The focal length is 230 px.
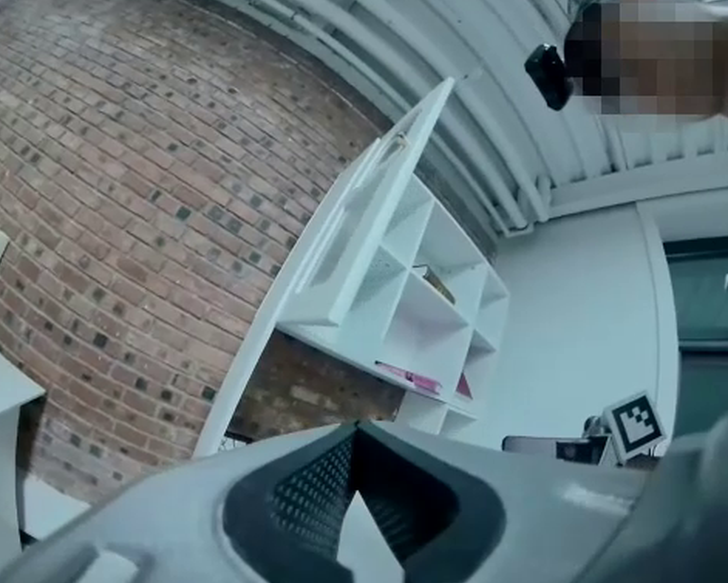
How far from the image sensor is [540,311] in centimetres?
124.7

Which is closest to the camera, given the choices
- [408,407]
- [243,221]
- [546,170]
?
[243,221]

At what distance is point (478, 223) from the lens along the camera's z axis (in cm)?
161.8

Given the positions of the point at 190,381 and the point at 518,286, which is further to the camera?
the point at 518,286

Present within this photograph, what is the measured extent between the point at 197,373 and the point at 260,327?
0.357 m

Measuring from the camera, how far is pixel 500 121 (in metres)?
1.219

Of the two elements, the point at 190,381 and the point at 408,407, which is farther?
the point at 408,407

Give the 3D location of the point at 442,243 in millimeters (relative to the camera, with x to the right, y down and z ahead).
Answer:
(353, -218, 1017)

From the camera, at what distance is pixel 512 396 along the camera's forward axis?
44.32 inches

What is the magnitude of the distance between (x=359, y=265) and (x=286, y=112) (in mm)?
990

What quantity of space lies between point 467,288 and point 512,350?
0.633m

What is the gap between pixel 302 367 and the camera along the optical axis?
80.9 cm

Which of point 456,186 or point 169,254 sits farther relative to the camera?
point 456,186

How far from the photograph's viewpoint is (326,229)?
0.547 m

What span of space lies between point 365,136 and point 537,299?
1.389 m

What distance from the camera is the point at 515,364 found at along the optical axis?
3.982 feet

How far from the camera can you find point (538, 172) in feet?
4.564

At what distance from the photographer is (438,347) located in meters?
0.955

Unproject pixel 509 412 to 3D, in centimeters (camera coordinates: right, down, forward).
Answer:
(81.8, 66.4, 109.0)

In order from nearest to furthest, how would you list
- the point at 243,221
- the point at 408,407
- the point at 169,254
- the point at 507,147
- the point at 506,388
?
the point at 169,254, the point at 243,221, the point at 408,407, the point at 507,147, the point at 506,388

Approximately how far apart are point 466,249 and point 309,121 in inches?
35.32

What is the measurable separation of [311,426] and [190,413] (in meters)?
0.435

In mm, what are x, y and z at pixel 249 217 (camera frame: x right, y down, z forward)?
(-394, -262, 748)
